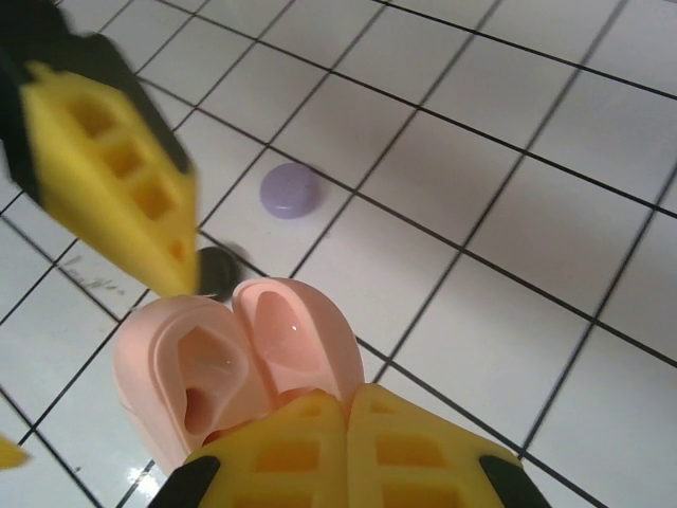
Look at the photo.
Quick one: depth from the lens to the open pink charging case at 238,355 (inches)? Roughly 3.3 inches
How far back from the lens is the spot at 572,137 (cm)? Roughly 33.4 centimeters
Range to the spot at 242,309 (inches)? Roughly 3.4 inches
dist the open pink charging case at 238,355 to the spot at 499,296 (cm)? Roughly 25.3 centimeters
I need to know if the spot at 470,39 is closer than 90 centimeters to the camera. Yep
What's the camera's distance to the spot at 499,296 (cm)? Roughly 29.7 centimeters
